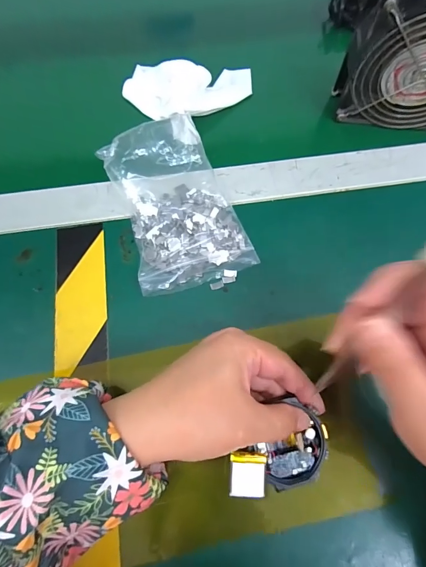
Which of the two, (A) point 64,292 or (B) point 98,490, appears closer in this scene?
(B) point 98,490

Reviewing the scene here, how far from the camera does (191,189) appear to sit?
316 millimetres

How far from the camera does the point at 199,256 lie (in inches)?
11.52

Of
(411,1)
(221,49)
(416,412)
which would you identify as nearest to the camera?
(416,412)

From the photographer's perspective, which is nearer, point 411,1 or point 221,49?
point 411,1

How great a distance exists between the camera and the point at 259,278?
29.3 centimetres

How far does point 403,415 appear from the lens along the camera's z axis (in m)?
0.160

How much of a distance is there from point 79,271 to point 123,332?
64mm

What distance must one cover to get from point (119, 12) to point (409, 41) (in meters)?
0.773

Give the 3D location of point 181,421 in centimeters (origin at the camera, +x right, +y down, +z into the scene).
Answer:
(-1.6, 6.9, 17.8)

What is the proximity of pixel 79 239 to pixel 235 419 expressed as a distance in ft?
0.658

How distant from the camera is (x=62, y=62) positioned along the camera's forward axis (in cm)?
78.9

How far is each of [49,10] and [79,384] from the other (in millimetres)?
855

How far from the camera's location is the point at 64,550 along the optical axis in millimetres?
190

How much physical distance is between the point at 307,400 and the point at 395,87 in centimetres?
28.8

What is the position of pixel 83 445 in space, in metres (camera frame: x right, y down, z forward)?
(-0.063, 0.079, 0.173)

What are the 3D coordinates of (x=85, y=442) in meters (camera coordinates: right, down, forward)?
(-0.062, 0.077, 0.174)

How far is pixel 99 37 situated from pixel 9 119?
0.942 ft

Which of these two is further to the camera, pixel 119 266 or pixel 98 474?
pixel 119 266

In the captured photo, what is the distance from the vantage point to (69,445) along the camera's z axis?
0.175 meters

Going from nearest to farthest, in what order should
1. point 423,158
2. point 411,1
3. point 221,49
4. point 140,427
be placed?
point 140,427
point 411,1
point 423,158
point 221,49

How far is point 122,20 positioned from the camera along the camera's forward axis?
0.818m

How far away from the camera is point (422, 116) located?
0.342 meters
